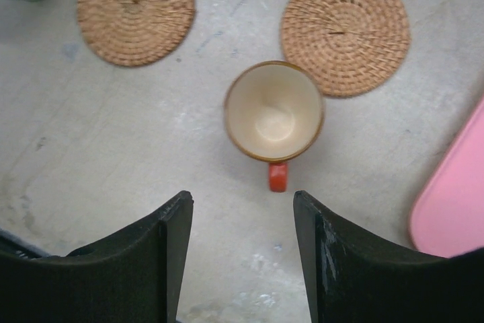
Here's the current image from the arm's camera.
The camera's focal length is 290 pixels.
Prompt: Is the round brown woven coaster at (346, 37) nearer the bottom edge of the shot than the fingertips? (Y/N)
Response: N

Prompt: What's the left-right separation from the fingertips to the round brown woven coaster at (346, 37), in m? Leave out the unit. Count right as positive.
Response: +0.080

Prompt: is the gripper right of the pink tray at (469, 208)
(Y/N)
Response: N

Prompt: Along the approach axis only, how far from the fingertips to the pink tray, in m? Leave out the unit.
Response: 0.030

